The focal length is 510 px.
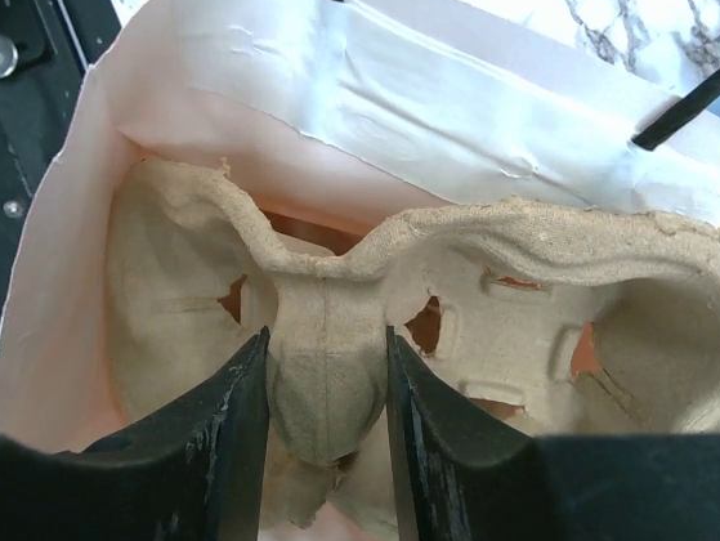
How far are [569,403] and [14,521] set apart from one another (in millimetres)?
158

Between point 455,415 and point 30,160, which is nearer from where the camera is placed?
point 455,415

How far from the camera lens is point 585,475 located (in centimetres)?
3.3

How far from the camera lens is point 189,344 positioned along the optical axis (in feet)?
0.561

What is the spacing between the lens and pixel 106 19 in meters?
0.341

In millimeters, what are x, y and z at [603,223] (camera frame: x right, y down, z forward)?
(59, -11, 123)

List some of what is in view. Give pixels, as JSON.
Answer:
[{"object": "pulp cup carrier", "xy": [540, 263]}]

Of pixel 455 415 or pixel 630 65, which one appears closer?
pixel 455 415

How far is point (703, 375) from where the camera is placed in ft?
0.443

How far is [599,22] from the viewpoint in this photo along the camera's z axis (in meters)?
0.355

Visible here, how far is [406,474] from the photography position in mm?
90

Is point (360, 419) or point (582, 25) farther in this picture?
point (582, 25)

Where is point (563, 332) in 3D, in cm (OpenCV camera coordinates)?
(6.4, 2.0, 15.9)

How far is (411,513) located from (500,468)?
0.154 ft

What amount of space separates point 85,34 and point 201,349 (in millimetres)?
286

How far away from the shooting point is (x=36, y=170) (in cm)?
34.0

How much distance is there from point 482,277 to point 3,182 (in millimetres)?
342

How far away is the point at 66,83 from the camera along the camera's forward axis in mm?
340
